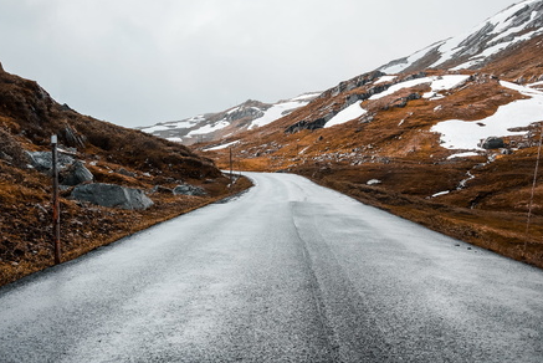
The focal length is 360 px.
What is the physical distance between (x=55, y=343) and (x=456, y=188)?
250 feet

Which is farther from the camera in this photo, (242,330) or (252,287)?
(252,287)

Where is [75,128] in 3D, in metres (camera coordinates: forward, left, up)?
(51.28, 28.09, 7.80)

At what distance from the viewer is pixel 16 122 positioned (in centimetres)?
4018

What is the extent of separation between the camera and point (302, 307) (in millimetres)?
8291

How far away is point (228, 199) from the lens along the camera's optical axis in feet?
136

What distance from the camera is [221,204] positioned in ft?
117

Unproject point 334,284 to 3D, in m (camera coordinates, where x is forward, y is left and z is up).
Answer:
(10.00, -1.73, -2.71)

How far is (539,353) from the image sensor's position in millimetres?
6371

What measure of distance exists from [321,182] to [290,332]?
6592cm

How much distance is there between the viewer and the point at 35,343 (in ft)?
21.7

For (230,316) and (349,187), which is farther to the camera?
(349,187)

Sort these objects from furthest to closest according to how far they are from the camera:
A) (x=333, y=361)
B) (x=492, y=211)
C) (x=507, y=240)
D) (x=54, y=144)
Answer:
(x=492, y=211) → (x=507, y=240) → (x=54, y=144) → (x=333, y=361)

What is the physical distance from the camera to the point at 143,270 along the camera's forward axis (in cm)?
1137

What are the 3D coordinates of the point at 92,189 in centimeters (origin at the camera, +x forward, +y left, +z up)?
(2461, 1208, -41)

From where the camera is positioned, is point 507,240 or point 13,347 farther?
point 507,240

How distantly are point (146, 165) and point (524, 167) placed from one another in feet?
250

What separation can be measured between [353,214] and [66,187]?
72.2ft

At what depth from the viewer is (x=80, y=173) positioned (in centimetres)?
2974

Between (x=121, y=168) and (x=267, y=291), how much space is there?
40508mm

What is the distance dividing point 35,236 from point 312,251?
11.0 m

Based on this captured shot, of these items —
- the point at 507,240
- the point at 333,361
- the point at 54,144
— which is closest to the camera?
the point at 333,361

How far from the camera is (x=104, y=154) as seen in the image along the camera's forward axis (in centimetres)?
5122
